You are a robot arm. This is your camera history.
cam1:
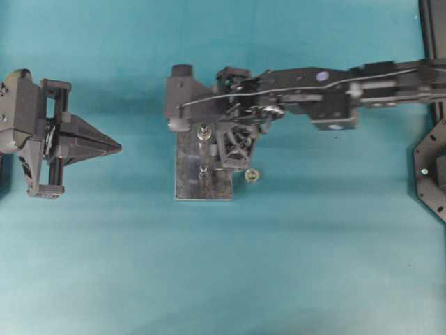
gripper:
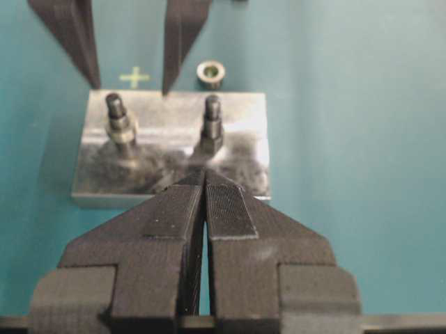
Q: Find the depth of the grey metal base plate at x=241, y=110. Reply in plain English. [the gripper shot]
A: Roughly 0.36m from the viewpoint.
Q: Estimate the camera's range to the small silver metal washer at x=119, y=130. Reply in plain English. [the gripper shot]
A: Estimated at 0.32m.
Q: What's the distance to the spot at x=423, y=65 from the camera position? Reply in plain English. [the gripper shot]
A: Looks like 0.41m.
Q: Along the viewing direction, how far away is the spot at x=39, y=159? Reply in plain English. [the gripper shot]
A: 0.36m, roughly.
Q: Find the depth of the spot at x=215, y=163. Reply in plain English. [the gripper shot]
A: Roughly 0.34m.
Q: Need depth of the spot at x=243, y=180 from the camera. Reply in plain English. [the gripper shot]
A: About 0.33m from the camera.
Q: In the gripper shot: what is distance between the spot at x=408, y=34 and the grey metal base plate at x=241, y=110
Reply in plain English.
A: Best guess: 0.20m.
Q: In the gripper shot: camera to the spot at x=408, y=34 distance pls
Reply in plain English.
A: Roughly 0.43m.
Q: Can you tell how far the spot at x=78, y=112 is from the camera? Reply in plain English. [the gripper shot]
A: Looks like 0.38m.
